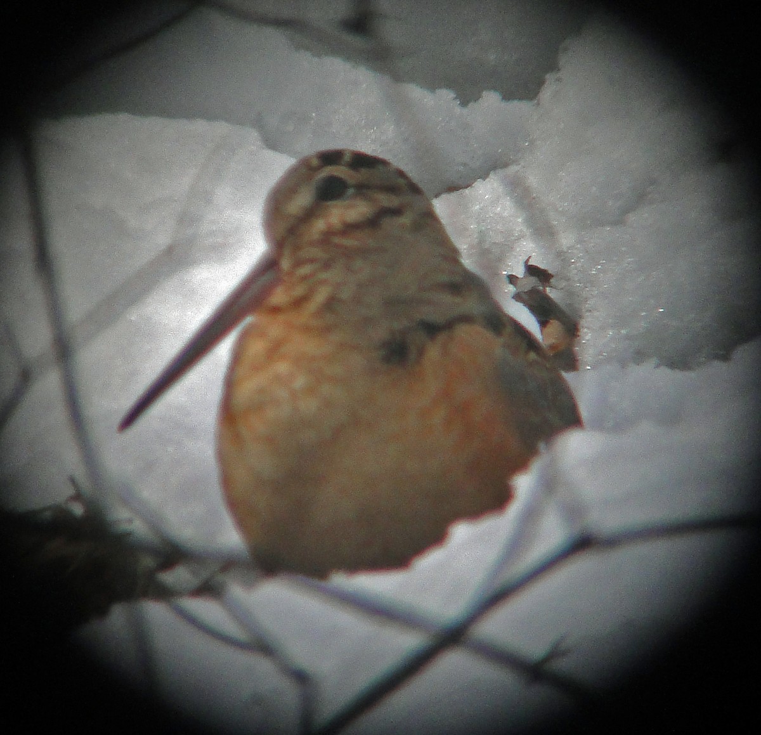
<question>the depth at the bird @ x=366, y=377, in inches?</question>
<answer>7.4 in</answer>
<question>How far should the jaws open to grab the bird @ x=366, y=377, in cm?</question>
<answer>11.7 cm</answer>
